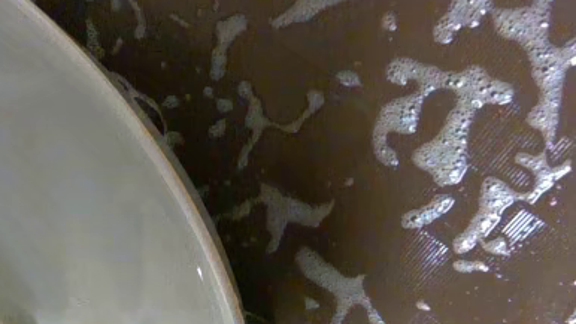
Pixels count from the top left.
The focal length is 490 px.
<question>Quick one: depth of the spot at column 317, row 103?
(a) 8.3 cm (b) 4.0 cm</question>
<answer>(a) 8.3 cm</answer>
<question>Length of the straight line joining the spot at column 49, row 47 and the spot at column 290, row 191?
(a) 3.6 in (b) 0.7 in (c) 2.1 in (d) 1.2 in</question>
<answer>(c) 2.1 in</answer>
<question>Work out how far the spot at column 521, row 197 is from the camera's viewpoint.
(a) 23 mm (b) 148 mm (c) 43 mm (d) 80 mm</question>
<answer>(d) 80 mm</answer>
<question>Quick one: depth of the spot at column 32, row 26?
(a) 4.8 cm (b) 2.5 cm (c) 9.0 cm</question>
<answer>(c) 9.0 cm</answer>
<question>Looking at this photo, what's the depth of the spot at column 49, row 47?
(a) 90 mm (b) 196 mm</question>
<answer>(a) 90 mm</answer>
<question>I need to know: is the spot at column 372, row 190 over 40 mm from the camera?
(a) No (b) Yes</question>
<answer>(b) Yes</answer>
